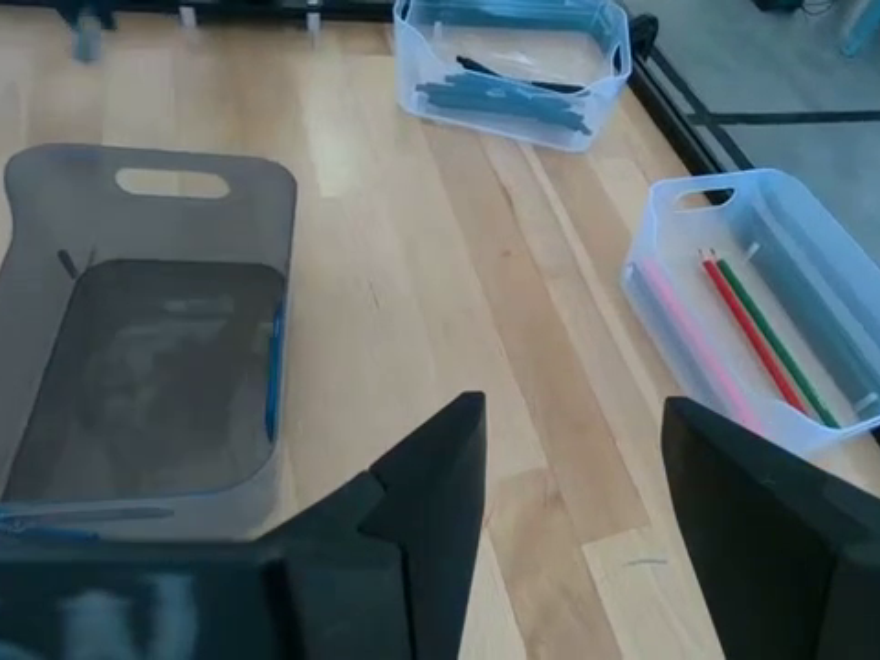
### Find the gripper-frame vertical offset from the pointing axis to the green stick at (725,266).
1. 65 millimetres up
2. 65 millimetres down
2

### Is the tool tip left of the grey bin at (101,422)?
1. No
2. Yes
1

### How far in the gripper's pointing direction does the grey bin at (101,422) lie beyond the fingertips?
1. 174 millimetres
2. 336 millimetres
1

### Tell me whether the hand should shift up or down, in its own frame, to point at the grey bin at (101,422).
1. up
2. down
2

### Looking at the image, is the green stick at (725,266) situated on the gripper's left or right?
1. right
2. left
1

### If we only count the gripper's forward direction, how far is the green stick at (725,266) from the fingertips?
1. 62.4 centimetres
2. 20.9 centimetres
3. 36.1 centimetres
3

